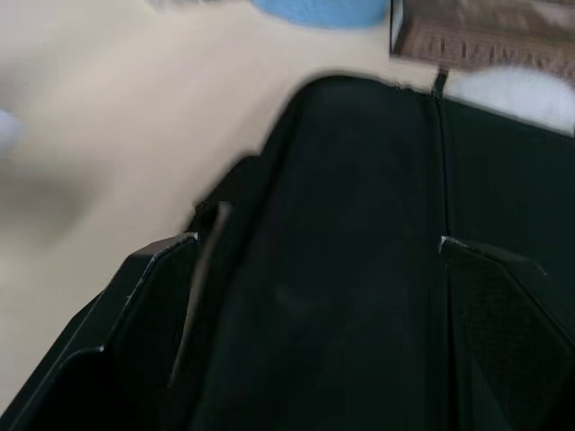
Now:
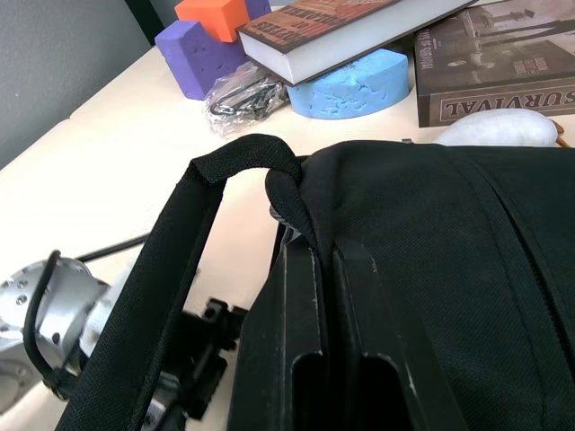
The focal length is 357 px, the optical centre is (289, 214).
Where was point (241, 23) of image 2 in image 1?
out of view
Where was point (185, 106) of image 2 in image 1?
out of view
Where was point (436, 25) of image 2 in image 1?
out of view
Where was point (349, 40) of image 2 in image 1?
out of view
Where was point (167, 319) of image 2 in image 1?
on the gripper
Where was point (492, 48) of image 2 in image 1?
out of view
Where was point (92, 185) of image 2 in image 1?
out of view
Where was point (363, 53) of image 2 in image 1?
out of view
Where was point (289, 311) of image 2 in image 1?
on the gripper
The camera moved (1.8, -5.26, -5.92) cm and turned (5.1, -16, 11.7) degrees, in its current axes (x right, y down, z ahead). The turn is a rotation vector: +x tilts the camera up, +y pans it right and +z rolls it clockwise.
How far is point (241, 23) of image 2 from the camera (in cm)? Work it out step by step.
In image 1: out of view, so can't triangulate
Depth: about 47.5 cm
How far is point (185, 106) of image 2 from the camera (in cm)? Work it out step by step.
In image 1: out of view, so can't triangulate
Depth: about 49.8 cm
